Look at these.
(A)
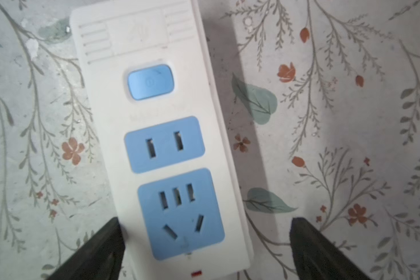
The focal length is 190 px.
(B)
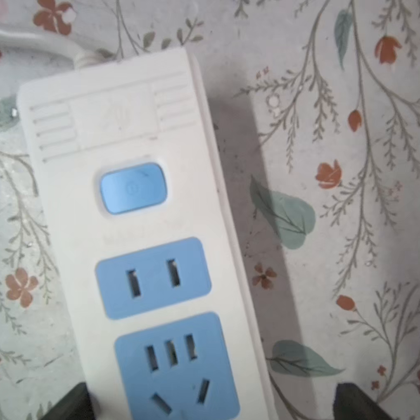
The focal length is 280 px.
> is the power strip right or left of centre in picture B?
left
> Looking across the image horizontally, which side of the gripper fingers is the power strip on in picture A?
left
